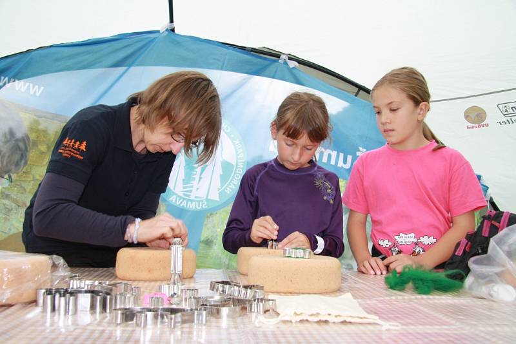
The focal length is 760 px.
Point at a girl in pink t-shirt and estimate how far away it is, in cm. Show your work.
Pixel: (408, 185)
Edges: (406, 67), (410, 264)
Size in the image = sqrt((410 - 406)^2 + (264 - 67)^2) = 197 px
Real size: about 57.6 cm
Depth = focal length * real size / size in the image = 760 * 57.6 / 197 = 222.2 cm
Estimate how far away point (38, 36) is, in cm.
279.3
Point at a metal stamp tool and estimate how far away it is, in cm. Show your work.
Pixel: (176, 265)
Edges: (176, 238), (176, 294)
Size in the image = 294 - 238 = 56 px
Real size: about 11.7 cm
Depth = focal length * real size / size in the image = 760 * 11.7 / 56 = 158.8 cm
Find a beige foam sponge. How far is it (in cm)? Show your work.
Pixel: (295, 274)
Edges: (248, 272), (340, 276)
Size in the image = sqrt((340 - 248)^2 + (276 - 272)^2) = 92 px
Real size: about 19.5 cm
Depth = focal length * real size / size in the image = 760 * 19.5 / 92 = 161.1 cm
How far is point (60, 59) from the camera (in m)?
2.725
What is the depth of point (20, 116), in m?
2.640
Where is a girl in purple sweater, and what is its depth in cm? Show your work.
Pixel: (291, 187)
Edges: (278, 247), (310, 93)
Size in the image = sqrt((310 - 278)^2 + (247 - 93)^2) = 157 px
Real size: about 45.7 cm
Depth = focal length * real size / size in the image = 760 * 45.7 / 157 = 221.2 cm
